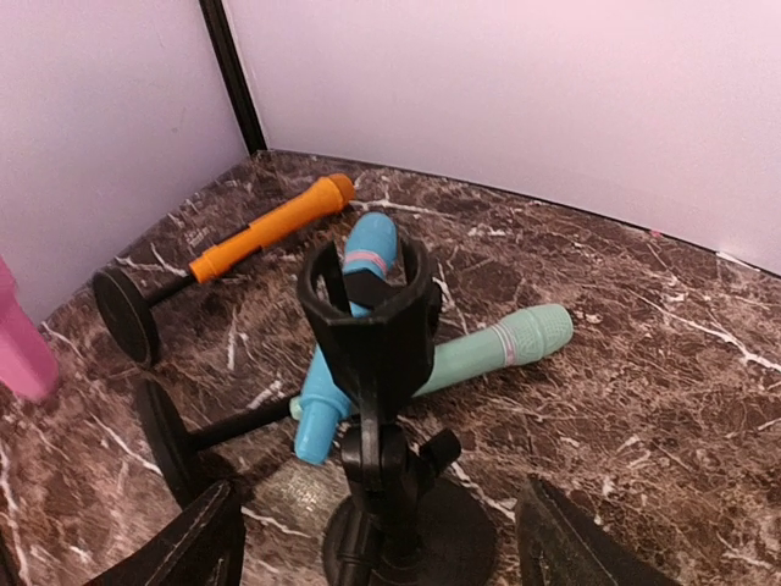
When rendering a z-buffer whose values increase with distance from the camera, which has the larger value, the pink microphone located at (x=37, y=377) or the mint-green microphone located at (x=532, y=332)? the mint-green microphone
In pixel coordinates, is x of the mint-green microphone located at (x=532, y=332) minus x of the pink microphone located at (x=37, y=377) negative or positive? positive
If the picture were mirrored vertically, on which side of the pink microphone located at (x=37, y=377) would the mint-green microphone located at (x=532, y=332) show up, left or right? right
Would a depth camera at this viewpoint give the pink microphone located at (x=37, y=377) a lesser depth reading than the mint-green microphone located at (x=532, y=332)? yes
